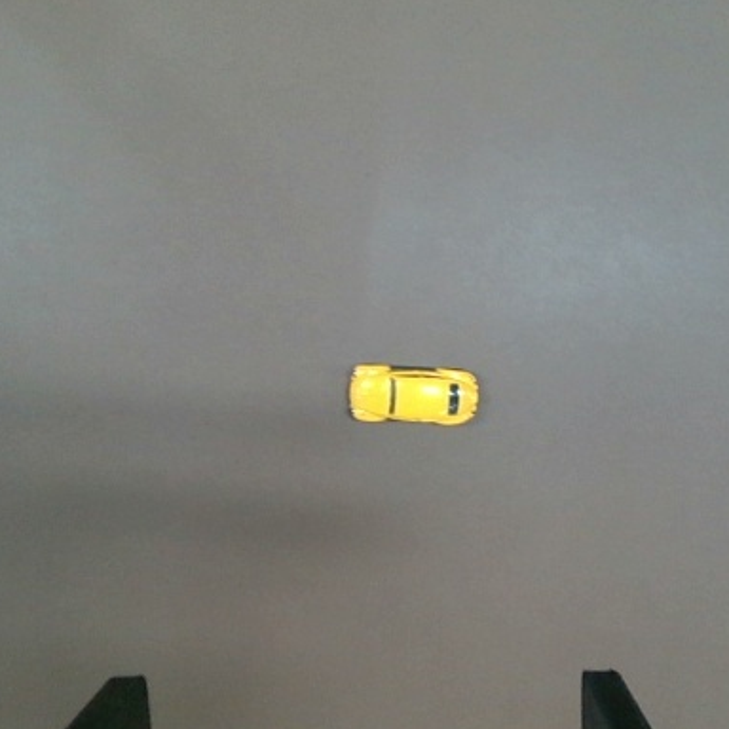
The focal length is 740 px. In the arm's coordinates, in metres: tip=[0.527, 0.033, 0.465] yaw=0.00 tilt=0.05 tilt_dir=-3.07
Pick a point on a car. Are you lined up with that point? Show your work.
Car: at (412, 395)
Spot straight below the gripper: (428, 421)
Offset right in the picture ≈ -0.011 m
Offset up in the picture ≈ 0.025 m
Picture right, in the arm's axes = (cos(yaw), sin(yaw)) = (cos(0.00), sin(0.00)) = (1.000, 0.000)
Picture up, in the arm's axes = (-sin(yaw), cos(yaw)) = (0.000, 1.000)
Move = offset right × picture right + offset up × picture up = -0.011 × (1.000, 0.000) + 0.025 × (0.000, 1.000) = (-0.011, 0.025) m
Target = tip + move = (0.527, 0.033) + (-0.011, 0.025) = (0.516, 0.058) m
Distance to move = √((-0.011)² + 0.025²) = 0.027 m
Lined up (within 0.02 m)? 0.027 ≥ 0.02, so no
